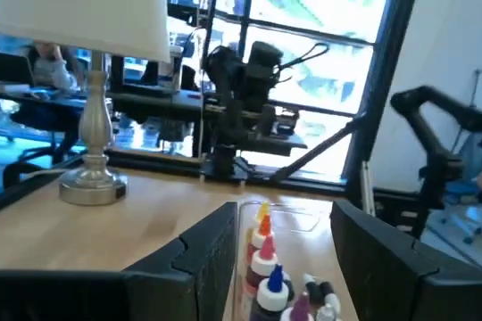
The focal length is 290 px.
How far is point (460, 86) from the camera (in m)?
2.879
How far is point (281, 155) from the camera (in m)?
1.149
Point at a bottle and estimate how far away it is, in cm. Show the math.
Position in the image: (270, 302)
Edge pixels: (258, 290), (286, 300)
Span in the image = sqrt((286 - 258)^2 + (300 - 290)^2) = 30 px
Real span: about 2.7 cm
Distance = focal length * real span / span in the image = 290 * 2.7 / 30 = 26.1 cm
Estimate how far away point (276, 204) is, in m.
0.699
